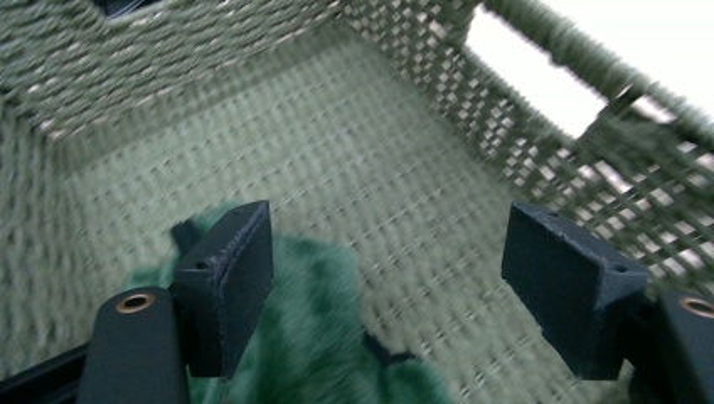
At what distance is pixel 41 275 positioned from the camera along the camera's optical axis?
183 mm

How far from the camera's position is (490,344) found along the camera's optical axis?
0.20 m

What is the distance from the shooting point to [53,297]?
7.18 inches

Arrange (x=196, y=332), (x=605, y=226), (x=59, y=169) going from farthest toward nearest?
1. (x=59, y=169)
2. (x=605, y=226)
3. (x=196, y=332)

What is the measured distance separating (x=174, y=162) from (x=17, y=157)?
86 millimetres

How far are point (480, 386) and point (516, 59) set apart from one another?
246 mm

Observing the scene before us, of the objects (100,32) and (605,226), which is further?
(100,32)

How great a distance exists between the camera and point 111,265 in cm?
23.2

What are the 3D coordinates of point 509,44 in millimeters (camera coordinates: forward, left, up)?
(304, -127, 132)

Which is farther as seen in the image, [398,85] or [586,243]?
[398,85]

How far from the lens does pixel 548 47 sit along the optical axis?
154 mm

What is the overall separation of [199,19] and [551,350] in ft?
1.03

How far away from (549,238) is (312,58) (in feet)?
0.88

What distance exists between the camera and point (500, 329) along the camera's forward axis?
20.4 centimetres

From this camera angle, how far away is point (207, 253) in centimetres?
7.2

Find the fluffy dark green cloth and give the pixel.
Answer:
(312,335)

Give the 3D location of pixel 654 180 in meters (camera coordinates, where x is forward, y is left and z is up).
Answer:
(0.148, -0.122, 0.009)

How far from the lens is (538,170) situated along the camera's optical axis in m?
0.21
